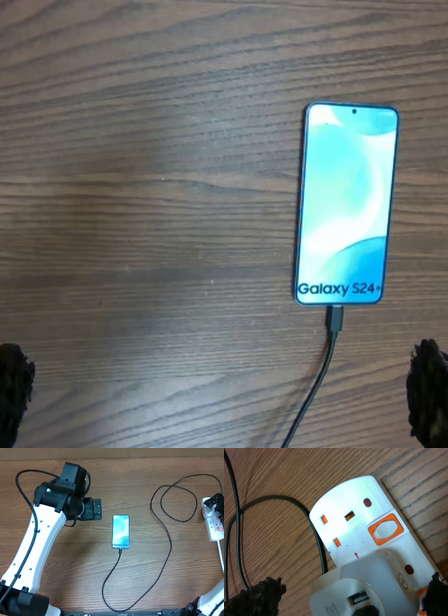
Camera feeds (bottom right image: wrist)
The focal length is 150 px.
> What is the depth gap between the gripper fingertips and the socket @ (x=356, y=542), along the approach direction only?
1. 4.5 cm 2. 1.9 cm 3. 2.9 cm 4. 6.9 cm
3. 2.9 cm
